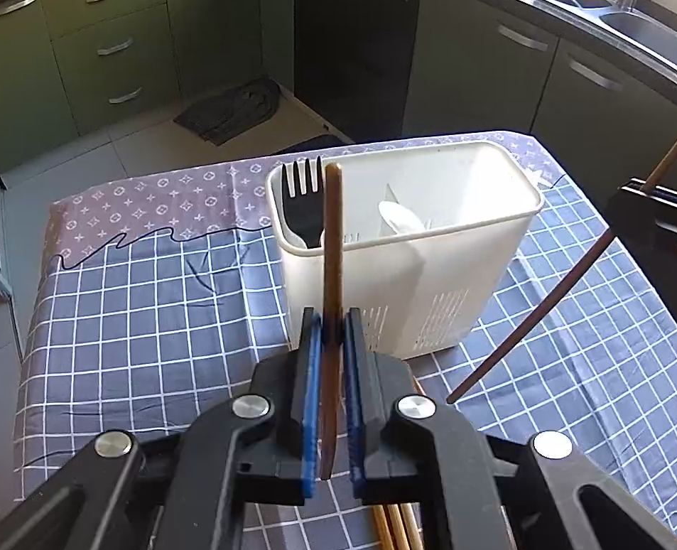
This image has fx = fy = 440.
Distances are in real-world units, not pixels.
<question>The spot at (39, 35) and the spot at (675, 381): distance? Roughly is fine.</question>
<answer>~72 inches</answer>
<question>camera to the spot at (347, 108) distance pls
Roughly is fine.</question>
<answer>~58 inches</answer>
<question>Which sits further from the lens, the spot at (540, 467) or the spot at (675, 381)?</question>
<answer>The spot at (675, 381)</answer>
